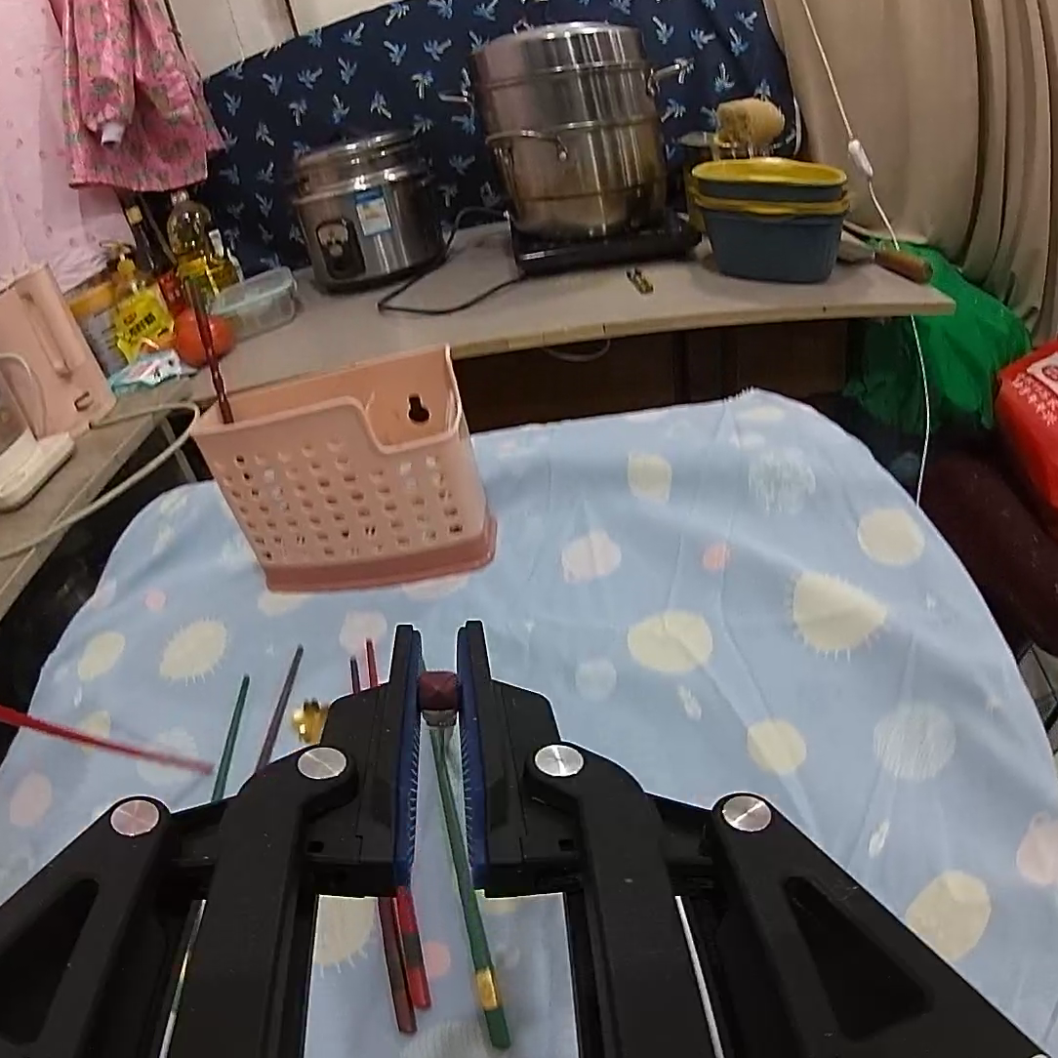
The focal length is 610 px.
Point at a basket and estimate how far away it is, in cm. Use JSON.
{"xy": [347, 476], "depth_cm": 39.8}
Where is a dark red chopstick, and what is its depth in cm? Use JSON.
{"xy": [424, 987], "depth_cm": 20.4}
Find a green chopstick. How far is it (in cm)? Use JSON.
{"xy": [488, 996], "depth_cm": 19.6}
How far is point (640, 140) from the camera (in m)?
0.719
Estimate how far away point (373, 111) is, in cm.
103.1
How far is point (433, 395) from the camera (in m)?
0.420
